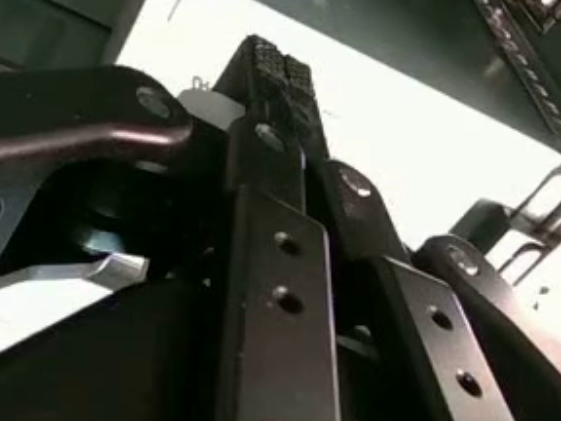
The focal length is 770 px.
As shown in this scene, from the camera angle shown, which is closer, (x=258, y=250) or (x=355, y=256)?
(x=258, y=250)

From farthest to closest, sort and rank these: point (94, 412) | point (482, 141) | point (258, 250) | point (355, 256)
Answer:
point (482, 141)
point (355, 256)
point (258, 250)
point (94, 412)

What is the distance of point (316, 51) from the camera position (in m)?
0.21

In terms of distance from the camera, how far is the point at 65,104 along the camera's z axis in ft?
0.34

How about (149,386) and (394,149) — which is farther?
(394,149)

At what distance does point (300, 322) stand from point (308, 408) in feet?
0.04

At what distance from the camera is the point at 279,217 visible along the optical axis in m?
0.10

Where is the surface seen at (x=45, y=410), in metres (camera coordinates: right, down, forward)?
(-0.021, 0.018, 0.068)

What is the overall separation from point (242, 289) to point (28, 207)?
40 mm

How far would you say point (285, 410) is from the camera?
7.2 cm

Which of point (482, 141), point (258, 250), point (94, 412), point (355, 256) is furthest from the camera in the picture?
point (482, 141)

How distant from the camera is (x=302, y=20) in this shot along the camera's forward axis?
0.676 feet

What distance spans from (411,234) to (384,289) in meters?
0.15

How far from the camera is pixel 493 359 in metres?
0.12

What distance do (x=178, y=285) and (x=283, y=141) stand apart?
48 mm

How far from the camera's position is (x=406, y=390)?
0.295 ft

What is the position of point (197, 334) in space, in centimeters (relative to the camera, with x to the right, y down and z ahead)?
(-0.9, 1.4, 8.6)

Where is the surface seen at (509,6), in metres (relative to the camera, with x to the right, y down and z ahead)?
(0.098, -0.088, 0.337)

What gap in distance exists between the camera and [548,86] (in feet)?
0.91

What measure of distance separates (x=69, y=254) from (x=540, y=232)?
0.17 metres

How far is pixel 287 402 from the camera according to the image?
7.3 centimetres

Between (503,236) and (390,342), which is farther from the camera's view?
(503,236)

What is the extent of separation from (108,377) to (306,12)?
15.5 cm
